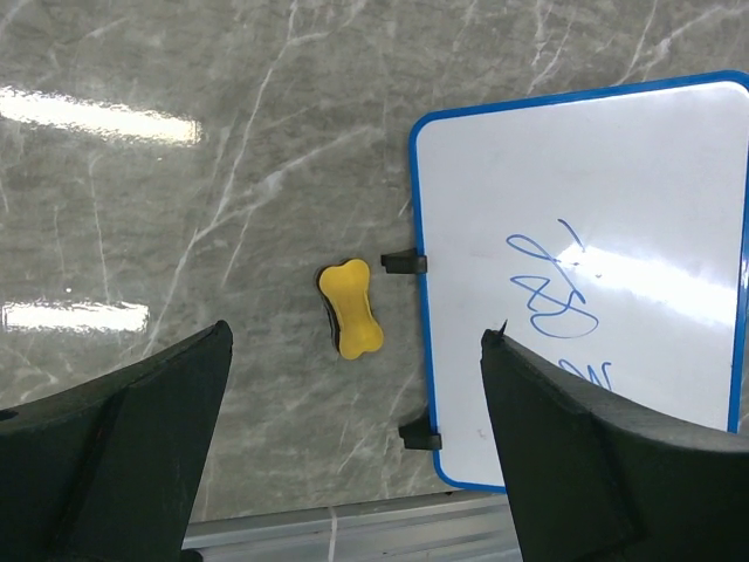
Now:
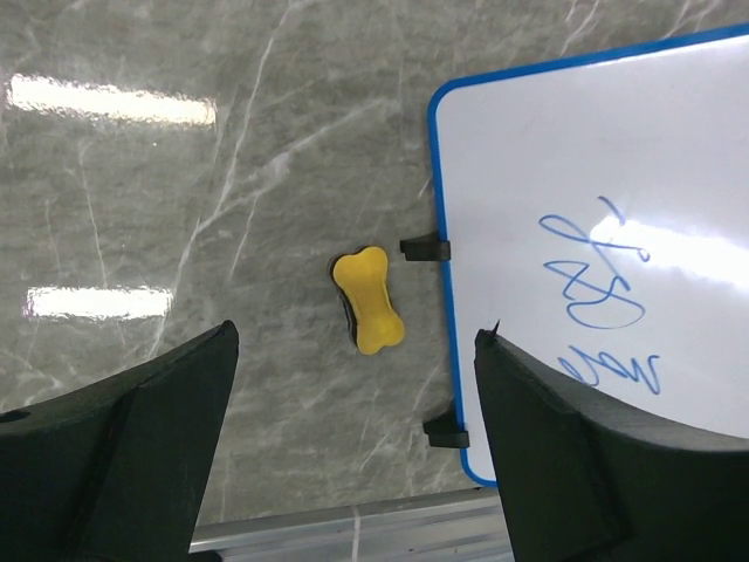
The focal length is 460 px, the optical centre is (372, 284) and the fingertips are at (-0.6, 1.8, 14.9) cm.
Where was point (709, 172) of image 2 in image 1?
[652, 202]
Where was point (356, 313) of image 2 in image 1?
[339, 320]
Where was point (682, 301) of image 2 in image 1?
[631, 314]
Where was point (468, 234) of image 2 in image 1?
[443, 250]
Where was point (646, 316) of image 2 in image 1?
[600, 327]
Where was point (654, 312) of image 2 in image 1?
[607, 323]
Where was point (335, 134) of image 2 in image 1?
[325, 156]
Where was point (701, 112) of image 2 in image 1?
[645, 150]
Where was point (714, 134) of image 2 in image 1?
[656, 169]
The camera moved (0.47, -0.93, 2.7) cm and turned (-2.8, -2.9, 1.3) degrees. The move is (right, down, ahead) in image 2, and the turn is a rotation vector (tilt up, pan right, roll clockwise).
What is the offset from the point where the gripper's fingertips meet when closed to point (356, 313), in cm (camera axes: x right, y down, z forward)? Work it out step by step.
Same point in image 1: (339, 320)
Lens distortion: small
Corrected for the turn = (339, 320) rotated by (2.8, 2.9, -1.3) degrees = (363, 298)
Parallax in y = 298 − 313 = -15 px
Pixels from centre = 298 − 284 = 14 px
Depth = (focal length × move down − pixels from centre × move ahead) ÷ parallax = (460 × (-0.93) − 14 × 2.7) ÷ (-15) = (-427.8 − 37.8) ÷ (-15) = -465.6 ÷ (-15) = 31.0 cm
Right of the camera = (x − centre x) × depth ÷ focal length = (356 − 372) × 31.0 ÷ 460 = -1.1 cm
Down from the camera = (y − centre y) × depth ÷ focal length = (313 − 284) × 31.0 ÷ 460 = 2.0 cm
From the fingertips = (right, down, depth) − fingertips = (-1.1, 2.0, 31.0) − (-0.6, 1.8, 14.9) = (-0.5, 0.2, 16.1) cm
Is that point where the fingertips would close? no
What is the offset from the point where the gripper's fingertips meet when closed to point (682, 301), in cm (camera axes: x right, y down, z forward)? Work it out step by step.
Same point in image 1: (631, 314)
Lens distortion: small
Corrected for the turn = (631, 314) rotated by (2.8, 2.9, -1.3) degrees = (662, 286)
Parallax in x = 662 − 682 = -20 px
Pixels from centre = 662 − 372 = 290 px
Depth = (focal length × move right − pixels from centre × move ahead) ÷ parallax = (460 × 0.47 − 290 × 2.7) ÷ (-20) = (216.2 − 783) ÷ (-20) = -566.8 ÷ (-20) = 28.3 cm
Right of the camera ≈ 19.3 cm
Down from the camera ≈ 1.1 cm
From the fingertips = (right, down, depth) − fingertips = (19.3, 1.1, 28.3) − (-0.6, 1.8, 14.9) = (19.9, -0.7, 13.4) cm
Is that point where the fingertips would close? no
